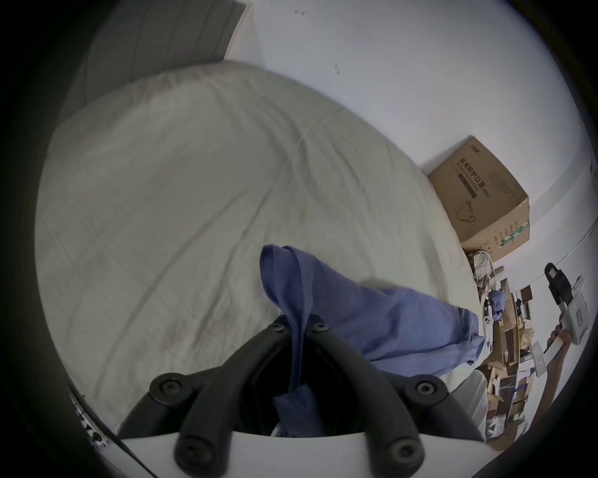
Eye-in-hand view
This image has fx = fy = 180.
Query: In this picture, how far from the camera is point (248, 357)?
A: 62 millimeters
B: 180 millimeters
C: 106 millimeters
D: 36 millimeters
Result: A: 62 millimeters
Query: In this picture, how far from the camera is point (346, 177)?
A: 321 millimeters
B: 149 millimeters
Result: A: 321 millimeters
Query: In this picture, how far from the camera is point (424, 171)?
A: 1006 millimeters
B: 1700 millimeters
Result: A: 1006 millimeters
Query: In this picture, how far from the camera is point (302, 162)?
A: 274 millimeters
B: 416 millimeters
C: 180 millimeters
Result: A: 274 millimeters
Query: In this picture, how far from the camera is point (373, 99)?
A: 1220 millimeters
B: 713 millimeters
Result: B: 713 millimeters
Query: In this picture, how far from the camera is point (171, 360)?
A: 170 millimeters
B: 610 millimeters
C: 322 millimeters
D: 90 millimeters
Result: D: 90 millimeters
Query: Tell me how far it is between point (302, 162) and point (171, 360).
A: 1174 millimeters
B: 304 millimeters
C: 598 millimeters
Result: B: 304 millimeters
